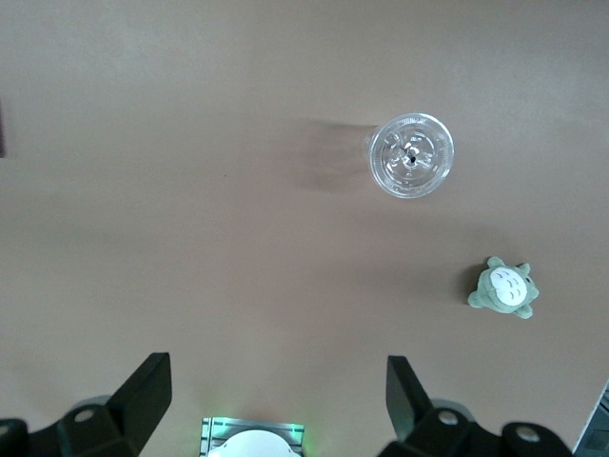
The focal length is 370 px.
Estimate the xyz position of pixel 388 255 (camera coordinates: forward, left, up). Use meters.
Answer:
(0.618, -0.137, -0.043)

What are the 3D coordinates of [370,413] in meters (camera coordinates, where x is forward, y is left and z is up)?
(0.719, -0.125, -0.361)

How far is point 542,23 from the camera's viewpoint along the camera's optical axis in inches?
20.60

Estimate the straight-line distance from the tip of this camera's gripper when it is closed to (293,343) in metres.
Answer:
0.52

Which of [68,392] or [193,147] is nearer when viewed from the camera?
[193,147]

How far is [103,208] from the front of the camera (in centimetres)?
57.0

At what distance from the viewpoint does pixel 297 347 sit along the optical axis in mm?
663

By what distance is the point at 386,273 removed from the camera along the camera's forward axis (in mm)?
628

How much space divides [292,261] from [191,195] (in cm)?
19.2

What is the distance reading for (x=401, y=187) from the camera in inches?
17.24

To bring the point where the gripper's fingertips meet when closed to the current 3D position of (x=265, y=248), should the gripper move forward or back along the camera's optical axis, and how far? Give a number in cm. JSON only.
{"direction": "forward", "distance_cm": 44.0}

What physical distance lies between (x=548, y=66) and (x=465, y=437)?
621 millimetres

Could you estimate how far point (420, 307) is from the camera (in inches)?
25.61

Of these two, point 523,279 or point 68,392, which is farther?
point 68,392

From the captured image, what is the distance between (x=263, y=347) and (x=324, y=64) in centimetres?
48.0

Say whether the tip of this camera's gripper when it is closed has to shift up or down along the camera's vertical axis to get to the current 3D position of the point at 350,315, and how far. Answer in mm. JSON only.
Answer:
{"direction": "down", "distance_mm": 91}

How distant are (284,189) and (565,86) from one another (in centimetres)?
45.4

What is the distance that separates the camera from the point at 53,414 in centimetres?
68.2

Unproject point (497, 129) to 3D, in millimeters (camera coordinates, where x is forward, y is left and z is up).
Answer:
(564, -293, 156)

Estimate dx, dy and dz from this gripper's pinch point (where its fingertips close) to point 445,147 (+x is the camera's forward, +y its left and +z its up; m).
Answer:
(0.265, -0.173, 0.157)

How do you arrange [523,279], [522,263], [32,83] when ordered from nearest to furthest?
[32,83]
[523,279]
[522,263]

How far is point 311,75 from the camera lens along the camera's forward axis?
52.7cm

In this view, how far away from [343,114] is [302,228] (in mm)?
186

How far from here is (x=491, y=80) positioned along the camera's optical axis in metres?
0.54

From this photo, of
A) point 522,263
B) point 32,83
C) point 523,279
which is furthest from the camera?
point 522,263

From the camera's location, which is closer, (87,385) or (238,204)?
(238,204)

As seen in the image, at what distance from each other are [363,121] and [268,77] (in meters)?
0.15
